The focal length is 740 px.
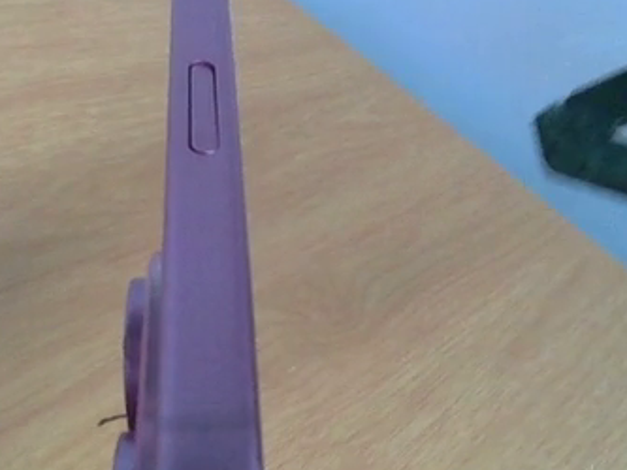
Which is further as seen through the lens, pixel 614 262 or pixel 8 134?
pixel 614 262

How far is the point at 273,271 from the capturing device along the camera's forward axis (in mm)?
393

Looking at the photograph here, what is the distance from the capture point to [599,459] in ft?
1.28

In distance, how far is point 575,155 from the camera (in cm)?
16.2

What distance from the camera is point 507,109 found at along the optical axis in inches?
24.09

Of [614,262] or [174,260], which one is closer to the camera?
[174,260]

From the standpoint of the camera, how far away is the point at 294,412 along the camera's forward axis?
32.9 centimetres

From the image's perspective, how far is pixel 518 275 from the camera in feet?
1.59

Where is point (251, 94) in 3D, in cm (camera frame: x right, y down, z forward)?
(-4.4, -9.6, 51.7)

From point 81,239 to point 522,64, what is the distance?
386 millimetres

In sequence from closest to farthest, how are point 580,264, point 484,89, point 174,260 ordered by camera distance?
point 174,260, point 580,264, point 484,89

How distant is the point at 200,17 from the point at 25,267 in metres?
0.27

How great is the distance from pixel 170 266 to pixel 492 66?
58.5cm

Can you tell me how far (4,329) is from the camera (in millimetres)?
296

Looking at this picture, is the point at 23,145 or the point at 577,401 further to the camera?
the point at 577,401

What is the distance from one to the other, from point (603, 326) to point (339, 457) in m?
0.23

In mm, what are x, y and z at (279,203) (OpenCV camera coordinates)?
(-21, -18, 438)

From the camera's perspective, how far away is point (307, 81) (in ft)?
1.84

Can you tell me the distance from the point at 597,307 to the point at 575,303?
1.8 cm

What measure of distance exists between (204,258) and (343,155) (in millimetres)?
449

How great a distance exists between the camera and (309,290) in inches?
15.50

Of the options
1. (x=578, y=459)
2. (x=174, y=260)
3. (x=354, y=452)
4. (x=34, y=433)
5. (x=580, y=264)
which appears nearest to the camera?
(x=174, y=260)

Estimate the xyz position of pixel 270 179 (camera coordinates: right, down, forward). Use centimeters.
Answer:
(-2.7, -3.3, 45.2)
